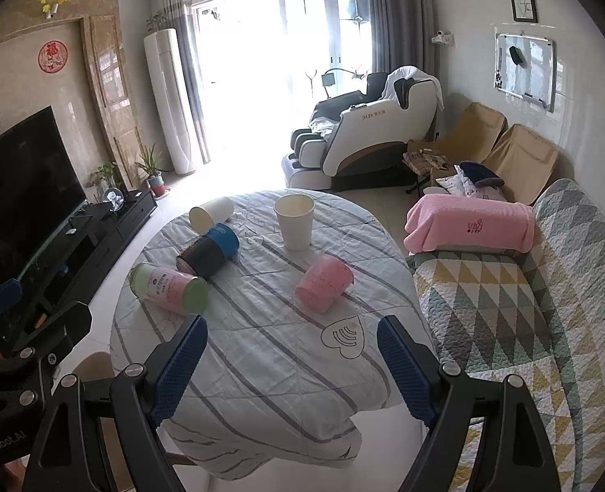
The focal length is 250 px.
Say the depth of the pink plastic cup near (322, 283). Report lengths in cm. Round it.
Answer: 35
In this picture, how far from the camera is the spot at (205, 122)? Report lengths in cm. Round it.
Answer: 256
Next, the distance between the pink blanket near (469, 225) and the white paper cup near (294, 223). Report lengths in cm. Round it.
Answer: 77
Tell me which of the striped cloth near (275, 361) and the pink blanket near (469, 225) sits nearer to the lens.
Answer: striped cloth
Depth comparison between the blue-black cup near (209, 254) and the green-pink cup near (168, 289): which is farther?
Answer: blue-black cup
